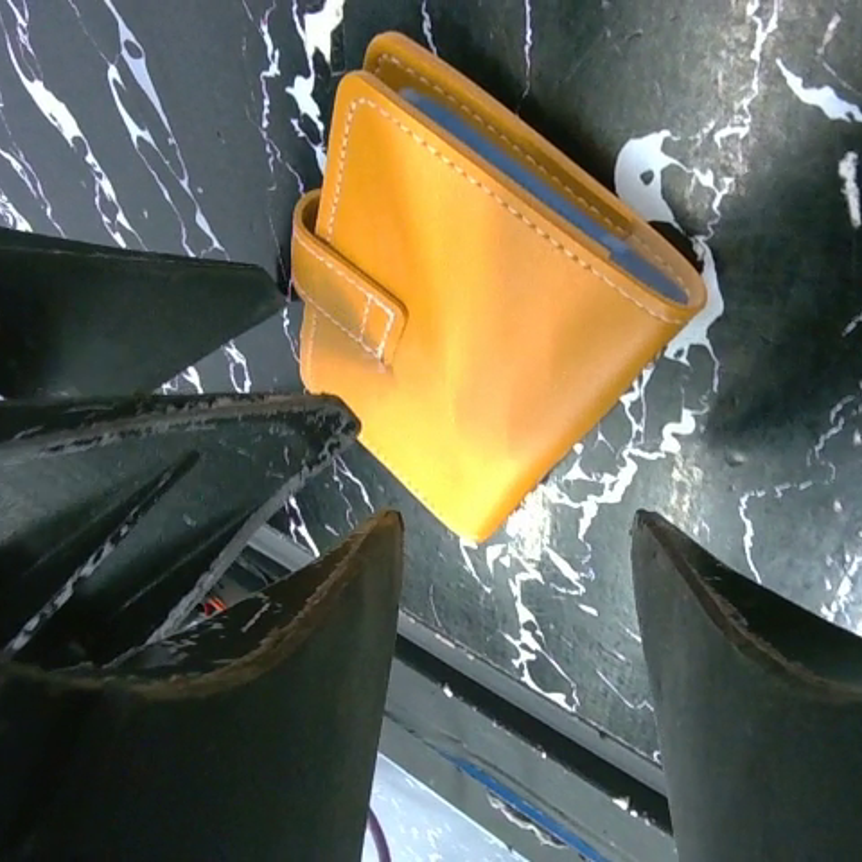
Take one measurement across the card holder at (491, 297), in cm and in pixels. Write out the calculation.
Real size ≈ 7.4 cm
Opposite edges: (325, 174), (597, 420)
Apparent size = √((597 − 325)² + (420 − 174)²) = 367 px
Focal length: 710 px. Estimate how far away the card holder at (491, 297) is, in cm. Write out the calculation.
Depth = focal length × real size / apparent size = 710 × 7.4 / 367 = 14.3 cm
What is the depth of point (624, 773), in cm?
27.1
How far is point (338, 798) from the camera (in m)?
0.095
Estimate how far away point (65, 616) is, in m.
0.144
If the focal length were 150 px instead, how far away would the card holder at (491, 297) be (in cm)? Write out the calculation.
Depth = focal length × real size / apparent size = 150 × 7.4 / 367 = 3.0 cm
